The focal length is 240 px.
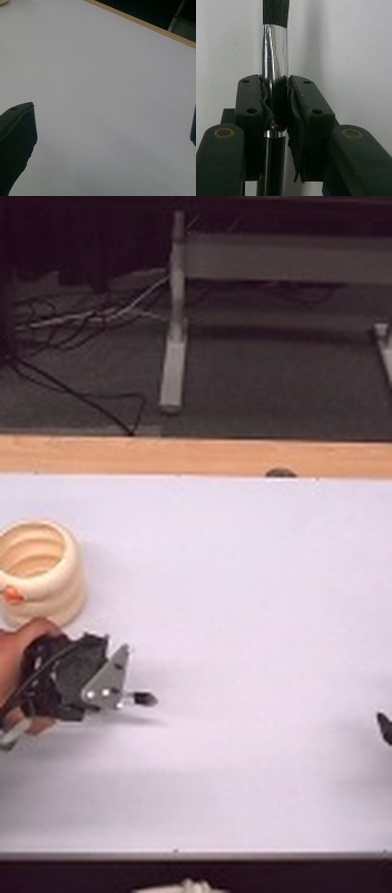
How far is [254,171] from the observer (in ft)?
0.273

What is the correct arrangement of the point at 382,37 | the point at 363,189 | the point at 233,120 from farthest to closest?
1. the point at 382,37
2. the point at 233,120
3. the point at 363,189

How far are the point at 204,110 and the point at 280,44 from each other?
64 millimetres

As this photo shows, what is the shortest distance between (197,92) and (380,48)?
98 millimetres

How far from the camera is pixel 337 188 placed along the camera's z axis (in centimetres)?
7.7

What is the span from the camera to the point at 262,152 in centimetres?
8.4

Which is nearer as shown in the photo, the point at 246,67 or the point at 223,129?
the point at 223,129

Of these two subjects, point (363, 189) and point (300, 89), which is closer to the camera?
point (363, 189)

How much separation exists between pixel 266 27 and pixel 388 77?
61 mm

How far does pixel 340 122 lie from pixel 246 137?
5.7 centimetres

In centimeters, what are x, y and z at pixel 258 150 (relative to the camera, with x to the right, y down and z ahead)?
(-1.2, 1.8, 8.3)

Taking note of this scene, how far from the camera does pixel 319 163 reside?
0.281 ft

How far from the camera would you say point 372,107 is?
0.121 metres

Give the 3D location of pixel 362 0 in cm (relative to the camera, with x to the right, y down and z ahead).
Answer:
(3.1, -4.6, 12.0)

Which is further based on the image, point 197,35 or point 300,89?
point 197,35

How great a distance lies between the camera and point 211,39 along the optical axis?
0.434ft

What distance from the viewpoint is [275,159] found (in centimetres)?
9.6

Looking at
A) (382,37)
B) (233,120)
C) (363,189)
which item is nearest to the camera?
(363,189)

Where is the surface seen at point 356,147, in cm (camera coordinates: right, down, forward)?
(1.8, 1.4, 7.3)

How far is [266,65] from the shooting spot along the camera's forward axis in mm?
102

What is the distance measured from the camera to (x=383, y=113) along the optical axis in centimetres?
12.0

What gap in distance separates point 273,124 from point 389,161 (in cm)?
4.6
